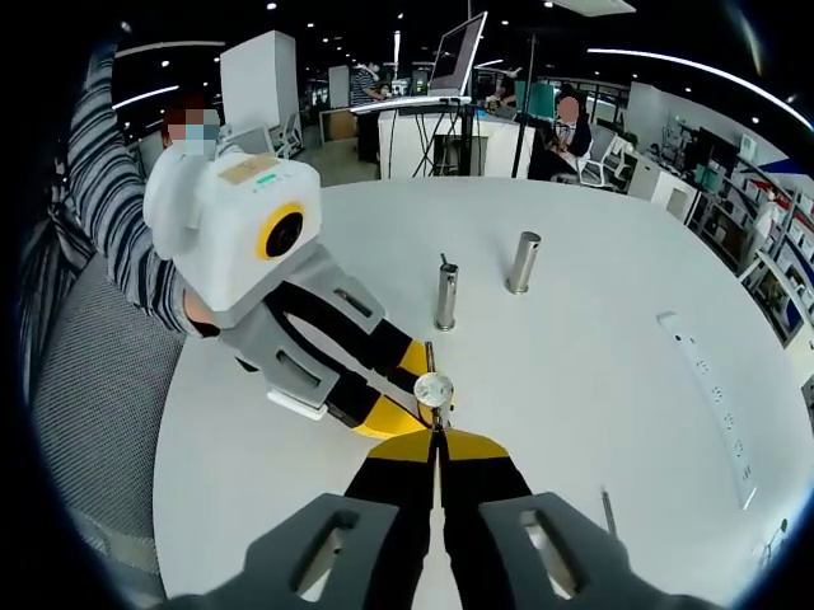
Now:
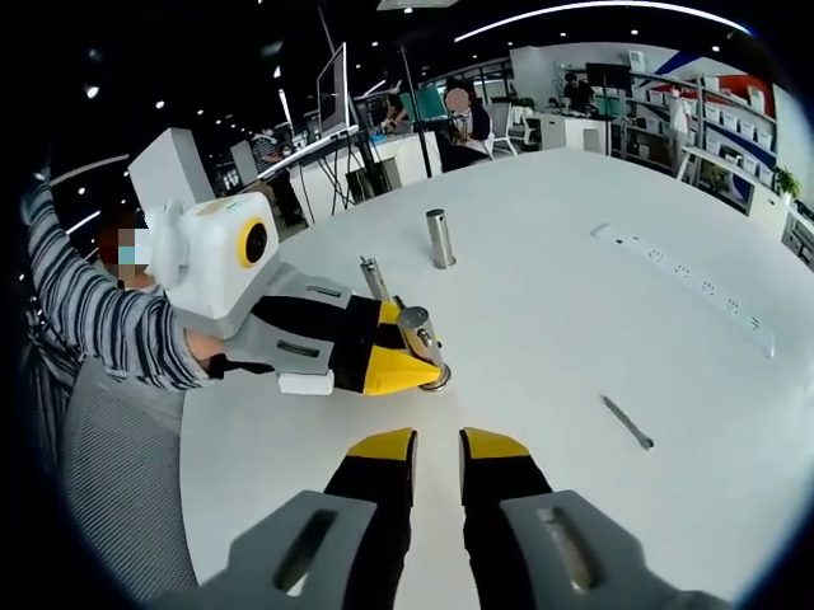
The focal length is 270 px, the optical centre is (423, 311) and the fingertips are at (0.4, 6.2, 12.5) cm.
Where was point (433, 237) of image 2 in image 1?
[518, 258]
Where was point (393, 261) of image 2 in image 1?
[468, 262]
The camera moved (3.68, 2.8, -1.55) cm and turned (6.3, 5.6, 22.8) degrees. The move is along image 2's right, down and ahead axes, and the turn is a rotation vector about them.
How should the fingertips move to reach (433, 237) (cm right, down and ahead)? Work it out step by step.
In image 1: (518, 258)
Lens distortion: too large to triangulate
Depth ~ 27.5 cm
Right of the camera ~ 1.0 cm
Down from the camera ~ -7.8 cm
Offset = (right, down, depth) - fingertips = (1.0, -7.8, 27.5) - (0.4, 6.2, 12.5) = (0.6, -14.0, 15.0) cm
Is that point where the fingertips would close? no
